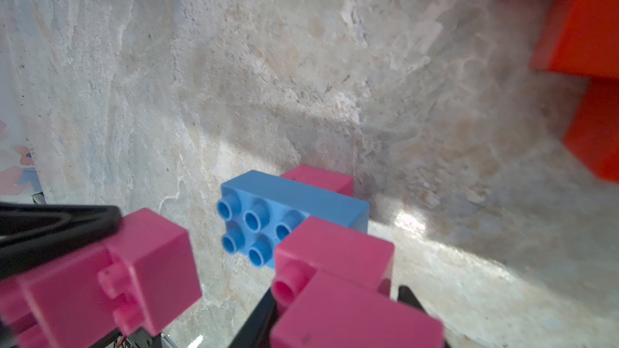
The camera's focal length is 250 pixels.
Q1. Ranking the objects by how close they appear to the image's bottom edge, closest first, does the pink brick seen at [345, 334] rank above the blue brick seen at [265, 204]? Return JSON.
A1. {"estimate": "yes"}

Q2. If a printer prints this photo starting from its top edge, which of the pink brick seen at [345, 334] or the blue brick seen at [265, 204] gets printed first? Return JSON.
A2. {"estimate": "the blue brick"}

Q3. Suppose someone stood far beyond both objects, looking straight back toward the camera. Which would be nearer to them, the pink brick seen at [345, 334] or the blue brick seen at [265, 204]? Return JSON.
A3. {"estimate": "the blue brick"}

